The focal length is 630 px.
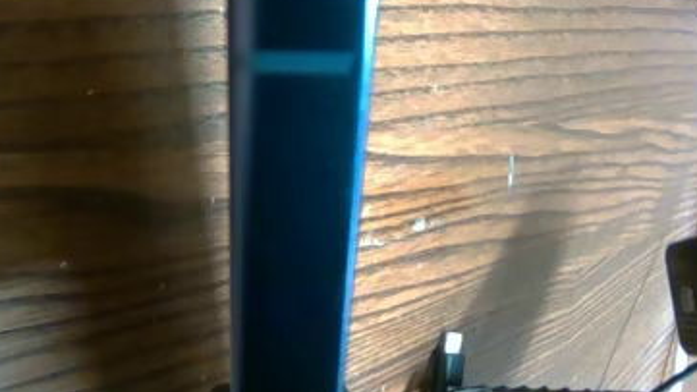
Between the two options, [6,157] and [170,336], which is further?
[170,336]

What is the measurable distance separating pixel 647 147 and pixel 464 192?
0.624ft

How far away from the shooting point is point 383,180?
6.95 inches

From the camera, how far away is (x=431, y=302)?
0.705 ft

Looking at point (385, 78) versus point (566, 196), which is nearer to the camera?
point (385, 78)

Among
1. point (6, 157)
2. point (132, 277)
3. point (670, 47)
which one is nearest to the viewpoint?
point (6, 157)

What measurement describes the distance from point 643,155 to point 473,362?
0.566 ft

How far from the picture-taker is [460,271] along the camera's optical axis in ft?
0.74

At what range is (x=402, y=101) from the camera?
0.576 feet

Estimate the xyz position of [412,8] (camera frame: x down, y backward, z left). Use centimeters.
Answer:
(-5.0, -17.0, -1.6)

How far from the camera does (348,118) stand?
48mm

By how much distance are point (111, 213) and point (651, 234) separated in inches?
14.73

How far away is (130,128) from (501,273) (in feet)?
0.58

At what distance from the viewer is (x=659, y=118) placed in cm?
36.1

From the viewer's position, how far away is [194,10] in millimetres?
117

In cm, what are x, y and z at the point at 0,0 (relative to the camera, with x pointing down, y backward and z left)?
(-3.0, -8.9, 5.3)

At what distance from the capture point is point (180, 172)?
12.3 centimetres

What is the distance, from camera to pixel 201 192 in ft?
0.42

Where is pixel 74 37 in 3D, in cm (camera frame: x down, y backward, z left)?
(-2.6, -9.9, 4.6)

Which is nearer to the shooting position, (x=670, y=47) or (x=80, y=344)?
(x=80, y=344)

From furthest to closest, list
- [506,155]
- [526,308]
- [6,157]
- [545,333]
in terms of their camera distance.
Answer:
[545,333]
[526,308]
[506,155]
[6,157]

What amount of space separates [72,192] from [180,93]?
2.8 cm

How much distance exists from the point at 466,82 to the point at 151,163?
0.374 ft
